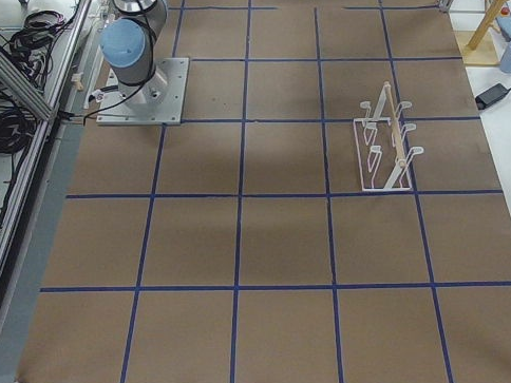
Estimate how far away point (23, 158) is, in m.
1.86
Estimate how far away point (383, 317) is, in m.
0.91
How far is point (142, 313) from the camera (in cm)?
91.7
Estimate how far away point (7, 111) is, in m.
1.96
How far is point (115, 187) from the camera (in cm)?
107.5
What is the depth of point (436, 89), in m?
1.23
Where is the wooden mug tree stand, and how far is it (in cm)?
(481, 45), 140.3 cm
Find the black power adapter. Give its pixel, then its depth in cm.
(496, 92), 129.5 cm
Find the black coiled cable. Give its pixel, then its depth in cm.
(8, 132), 198.7 cm
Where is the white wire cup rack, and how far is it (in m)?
(383, 163), 1.105 m
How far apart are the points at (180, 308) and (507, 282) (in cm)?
79.5
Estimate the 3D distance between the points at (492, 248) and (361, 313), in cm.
37.9
